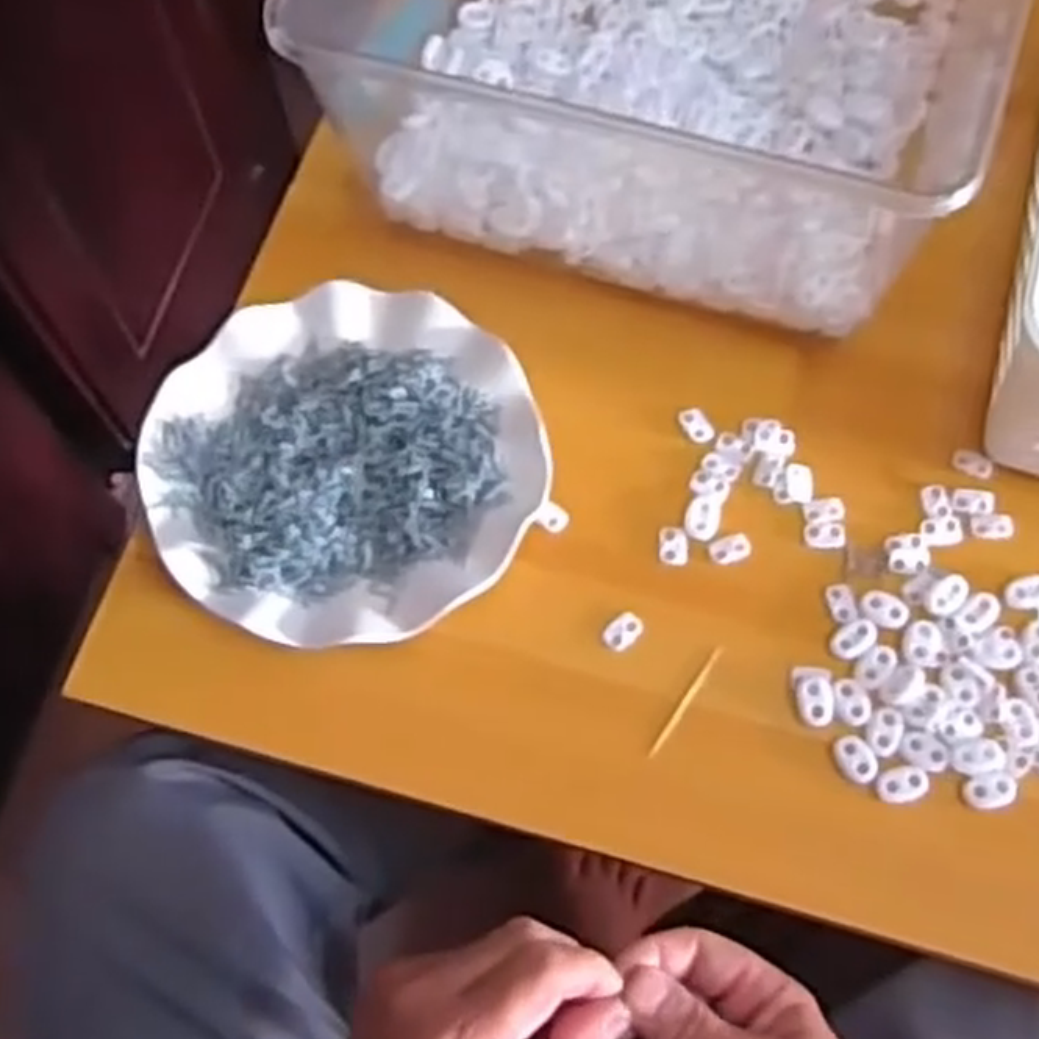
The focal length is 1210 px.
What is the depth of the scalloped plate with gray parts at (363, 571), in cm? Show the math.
Opposite edges: (135, 466), (551, 466)
Actual span ≈ 19.8 cm
Span in pixels = 551 - 135 = 416 px
Distance from the camera = focal length × actual span / span in pixels = 1210 × 19.8 / 416 = 57.6 cm
